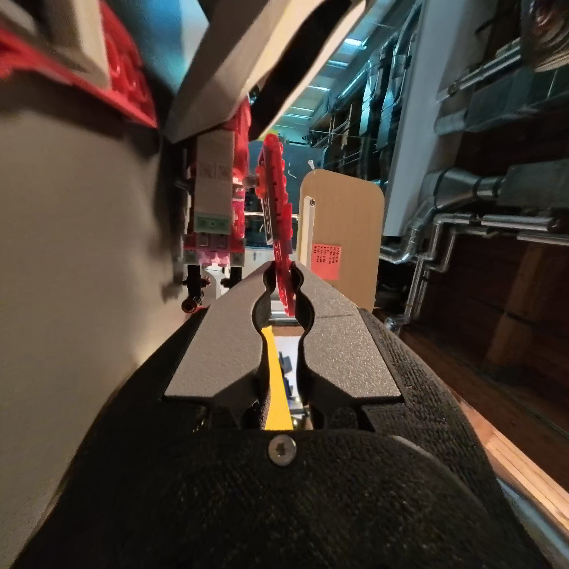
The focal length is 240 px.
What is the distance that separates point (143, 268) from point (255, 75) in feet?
0.27

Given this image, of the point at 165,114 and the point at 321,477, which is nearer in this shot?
the point at 321,477

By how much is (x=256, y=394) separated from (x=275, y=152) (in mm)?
105

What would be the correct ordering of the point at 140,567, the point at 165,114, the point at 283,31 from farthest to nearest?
the point at 165,114
the point at 283,31
the point at 140,567

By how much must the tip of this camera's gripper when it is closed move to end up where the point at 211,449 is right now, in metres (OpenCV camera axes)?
(-0.015, 0.048, -0.103)

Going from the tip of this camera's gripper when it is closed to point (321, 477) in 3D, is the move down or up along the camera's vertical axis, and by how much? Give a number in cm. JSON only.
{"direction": "down", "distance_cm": 5.1}

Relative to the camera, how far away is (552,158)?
2160 mm

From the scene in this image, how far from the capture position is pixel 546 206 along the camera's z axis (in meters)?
1.72

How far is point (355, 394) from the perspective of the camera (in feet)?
0.21

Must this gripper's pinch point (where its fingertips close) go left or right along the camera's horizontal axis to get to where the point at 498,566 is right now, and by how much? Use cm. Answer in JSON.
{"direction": "right", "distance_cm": 3.3}

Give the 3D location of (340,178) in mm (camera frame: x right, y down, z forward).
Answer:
(122, -233, 523)

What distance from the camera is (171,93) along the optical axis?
0.11 meters

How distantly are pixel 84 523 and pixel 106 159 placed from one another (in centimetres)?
7.8

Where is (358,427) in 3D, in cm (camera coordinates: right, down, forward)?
(1.9, 3.6, 6.0)

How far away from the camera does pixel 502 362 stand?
231.6 cm

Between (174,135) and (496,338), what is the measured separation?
3132 millimetres

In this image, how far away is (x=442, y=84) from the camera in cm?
258.4

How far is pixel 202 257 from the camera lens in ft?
0.38

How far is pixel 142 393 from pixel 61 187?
5.2 centimetres

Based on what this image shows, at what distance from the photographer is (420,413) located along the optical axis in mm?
60

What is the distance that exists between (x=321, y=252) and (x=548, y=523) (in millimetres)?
2566

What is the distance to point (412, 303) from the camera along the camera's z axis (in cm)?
311.2

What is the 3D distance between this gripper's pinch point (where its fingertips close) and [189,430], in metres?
0.11

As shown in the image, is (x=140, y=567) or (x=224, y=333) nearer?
(x=140, y=567)

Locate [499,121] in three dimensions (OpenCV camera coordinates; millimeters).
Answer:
(1855, -1412, 2062)

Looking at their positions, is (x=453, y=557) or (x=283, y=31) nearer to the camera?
(x=453, y=557)

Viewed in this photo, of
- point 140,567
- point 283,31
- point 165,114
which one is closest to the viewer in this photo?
point 140,567
